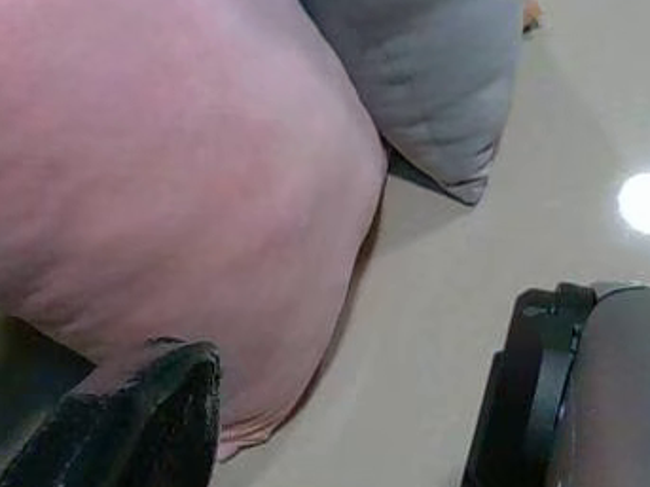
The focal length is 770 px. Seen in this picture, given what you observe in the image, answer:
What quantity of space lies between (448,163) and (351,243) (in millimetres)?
111

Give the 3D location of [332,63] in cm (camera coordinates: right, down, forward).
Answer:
(0.5, -10.2, 45.1)

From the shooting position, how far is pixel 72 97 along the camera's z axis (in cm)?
29.5

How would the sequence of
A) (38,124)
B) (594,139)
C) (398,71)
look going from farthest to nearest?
(594,139) > (398,71) > (38,124)

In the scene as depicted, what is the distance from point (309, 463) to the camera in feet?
1.544

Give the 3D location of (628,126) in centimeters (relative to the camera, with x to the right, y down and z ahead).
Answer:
(23.3, -9.1, 57.8)

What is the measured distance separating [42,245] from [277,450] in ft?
0.733

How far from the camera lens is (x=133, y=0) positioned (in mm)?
311

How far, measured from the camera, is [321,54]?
43.6 cm

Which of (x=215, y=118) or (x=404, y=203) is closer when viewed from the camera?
(x=215, y=118)

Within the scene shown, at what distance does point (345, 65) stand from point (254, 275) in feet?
0.539

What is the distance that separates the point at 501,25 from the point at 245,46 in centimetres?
20.6

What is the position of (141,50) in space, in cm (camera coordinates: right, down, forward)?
(-7.0, -7.4, 31.4)

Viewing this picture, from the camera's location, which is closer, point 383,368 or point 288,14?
point 288,14

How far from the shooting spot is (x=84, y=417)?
0.074 metres

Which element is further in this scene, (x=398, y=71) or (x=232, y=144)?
(x=398, y=71)

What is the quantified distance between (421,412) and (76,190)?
0.263 meters

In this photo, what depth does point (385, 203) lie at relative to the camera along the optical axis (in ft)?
1.855

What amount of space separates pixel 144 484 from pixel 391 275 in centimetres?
46.3

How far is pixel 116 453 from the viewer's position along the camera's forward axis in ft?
0.230

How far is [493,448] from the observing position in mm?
195

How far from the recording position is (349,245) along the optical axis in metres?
0.473

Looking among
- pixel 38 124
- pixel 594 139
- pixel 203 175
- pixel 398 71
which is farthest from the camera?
pixel 594 139
